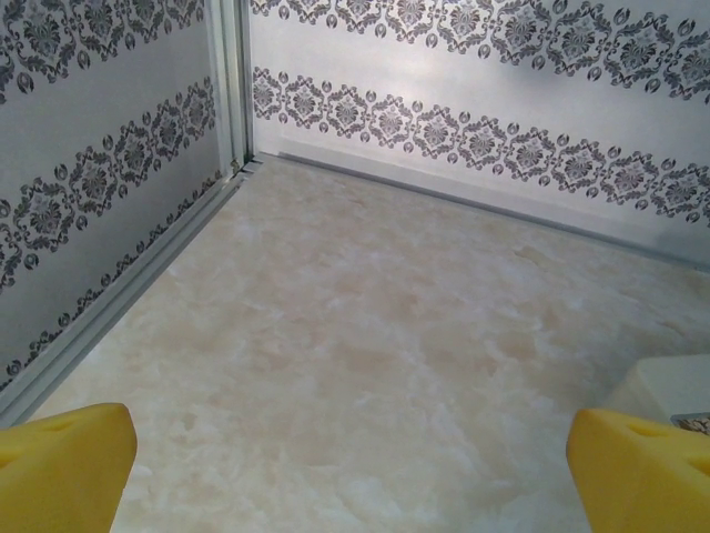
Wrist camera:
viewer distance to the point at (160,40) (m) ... 0.451
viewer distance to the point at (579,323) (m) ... 0.440
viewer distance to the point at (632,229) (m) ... 0.558
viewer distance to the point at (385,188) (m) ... 0.584
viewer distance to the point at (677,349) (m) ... 0.427
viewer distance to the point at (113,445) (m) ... 0.087
